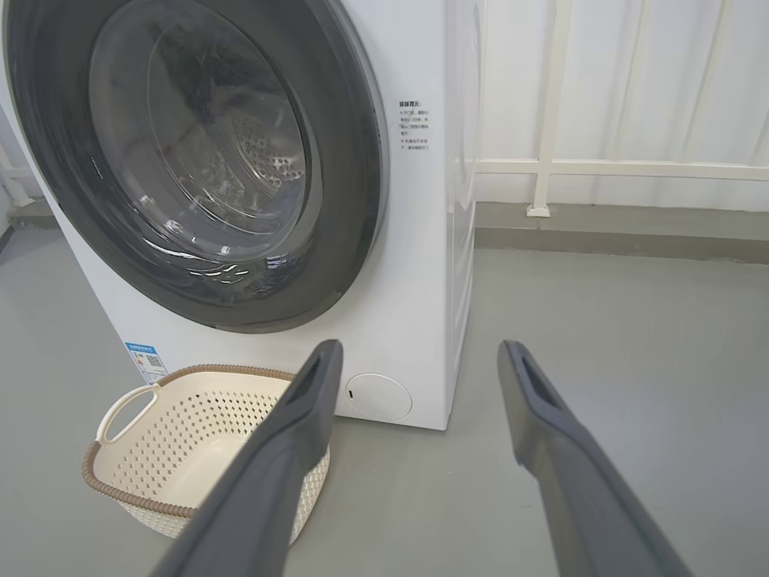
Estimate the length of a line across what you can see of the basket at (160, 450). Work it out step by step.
Real span ≈ 21.8 cm
Opposite edges: (121, 504), (222, 365)
Span in pixels = sqrt((222 - 121)^2 + (504 - 365)^2) = 172 px
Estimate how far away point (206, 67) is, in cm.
41.0
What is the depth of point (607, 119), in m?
1.016
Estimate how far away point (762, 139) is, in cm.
96.2
